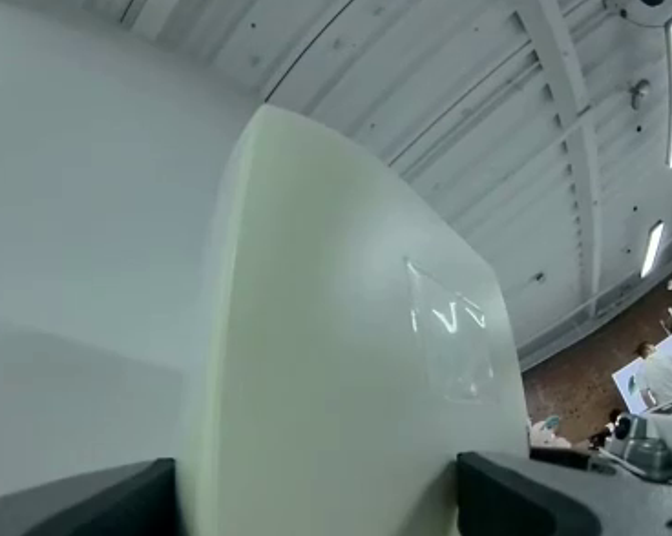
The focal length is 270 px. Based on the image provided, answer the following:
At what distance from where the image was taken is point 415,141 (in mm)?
1574

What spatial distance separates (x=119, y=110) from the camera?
384mm

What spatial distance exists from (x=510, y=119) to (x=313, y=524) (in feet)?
6.981

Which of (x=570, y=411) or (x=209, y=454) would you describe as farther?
(x=570, y=411)

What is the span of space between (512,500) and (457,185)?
2036mm

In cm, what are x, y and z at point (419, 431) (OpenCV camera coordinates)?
(3.6, 6.8, 10.1)

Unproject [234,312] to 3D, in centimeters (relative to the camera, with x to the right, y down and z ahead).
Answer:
(-3.4, 1.4, 8.9)

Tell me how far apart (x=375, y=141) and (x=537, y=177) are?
136.1 cm

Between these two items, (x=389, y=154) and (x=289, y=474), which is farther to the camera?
(x=389, y=154)

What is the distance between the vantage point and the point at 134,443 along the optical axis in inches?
5.70

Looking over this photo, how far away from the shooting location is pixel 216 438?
6.7cm

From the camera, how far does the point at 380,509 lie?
0.265 ft

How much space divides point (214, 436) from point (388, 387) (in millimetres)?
68

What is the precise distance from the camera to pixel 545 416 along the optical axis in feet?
11.640

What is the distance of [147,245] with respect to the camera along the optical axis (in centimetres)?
27.0

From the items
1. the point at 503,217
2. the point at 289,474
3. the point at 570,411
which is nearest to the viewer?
the point at 289,474

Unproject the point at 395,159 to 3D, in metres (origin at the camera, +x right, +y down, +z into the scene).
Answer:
(0.347, -0.651, 1.630)

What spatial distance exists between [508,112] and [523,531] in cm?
207.7

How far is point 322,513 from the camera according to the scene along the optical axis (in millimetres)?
71

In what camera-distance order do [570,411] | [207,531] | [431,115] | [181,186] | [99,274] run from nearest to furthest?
[207,531] < [99,274] < [181,186] < [431,115] < [570,411]

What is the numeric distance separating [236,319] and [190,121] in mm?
634

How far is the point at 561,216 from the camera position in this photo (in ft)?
7.222

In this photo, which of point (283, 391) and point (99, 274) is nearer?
point (283, 391)
